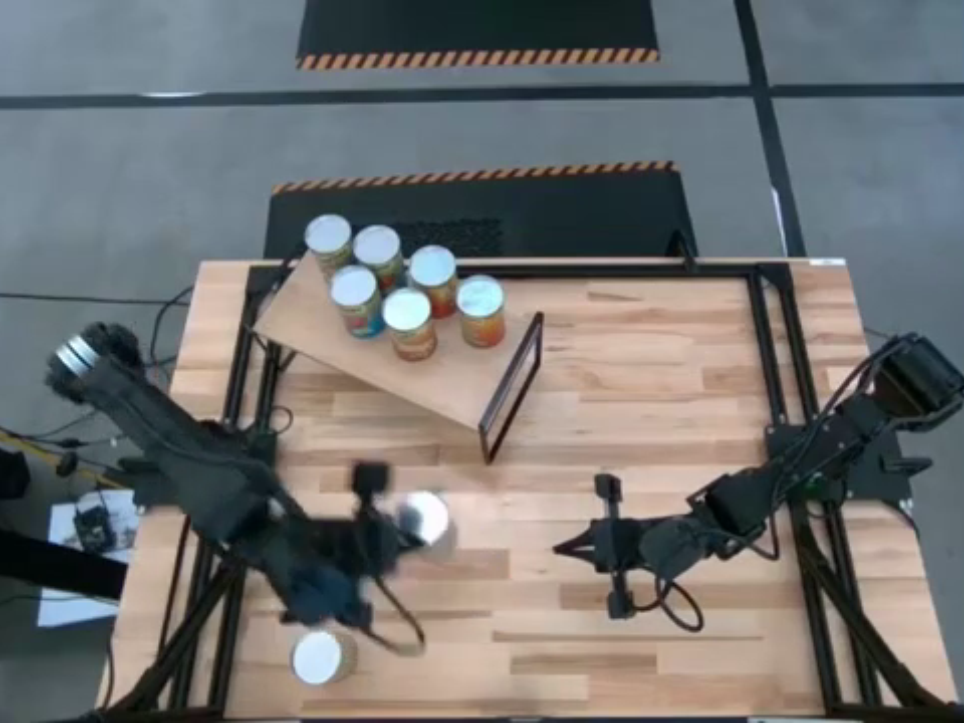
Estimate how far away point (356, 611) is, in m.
0.693
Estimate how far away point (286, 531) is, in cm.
61.3
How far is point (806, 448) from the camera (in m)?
0.701
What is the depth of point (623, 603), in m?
0.785
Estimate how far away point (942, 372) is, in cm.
65.9
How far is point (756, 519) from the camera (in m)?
0.739
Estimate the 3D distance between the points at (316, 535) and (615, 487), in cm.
38.5
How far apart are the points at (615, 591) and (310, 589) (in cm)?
38.0
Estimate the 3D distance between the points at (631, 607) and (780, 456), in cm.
26.4
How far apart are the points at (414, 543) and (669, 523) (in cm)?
30.0
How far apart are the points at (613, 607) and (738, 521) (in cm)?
18.4
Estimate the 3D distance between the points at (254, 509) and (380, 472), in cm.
14.8
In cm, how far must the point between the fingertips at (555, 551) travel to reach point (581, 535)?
4.9
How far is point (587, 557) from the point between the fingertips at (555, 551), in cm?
5.5
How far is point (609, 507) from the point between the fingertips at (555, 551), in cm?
9.8
